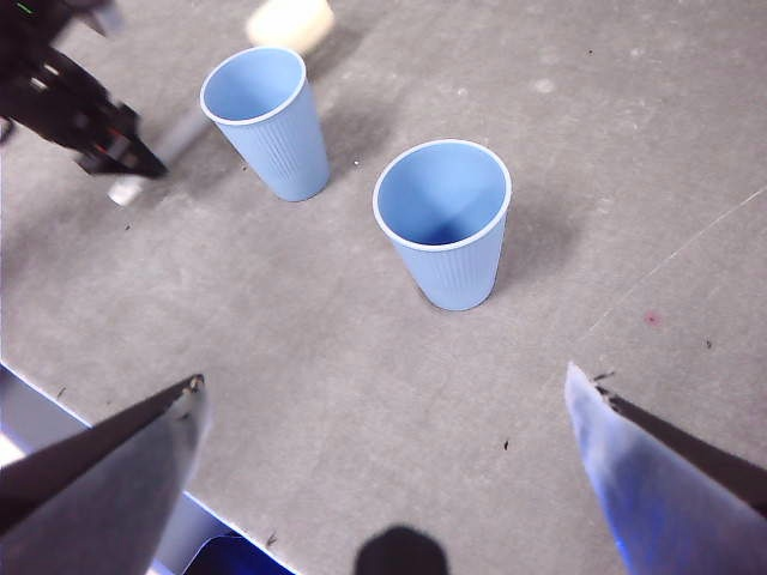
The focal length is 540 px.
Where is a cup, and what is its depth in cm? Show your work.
Position in the image: (444, 197)
Opposite edges: (424, 291), (453, 139)
Size in the image = √((453 − 424)² + (291 − 139)²) = 155 px
Real size ≈ 10.4 cm
Depth = focal length × real size / size in the image = 540 × 10.4 / 155 = 36.2 cm
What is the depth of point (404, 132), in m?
0.50
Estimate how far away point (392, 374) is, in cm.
38.8
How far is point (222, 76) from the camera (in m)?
0.42
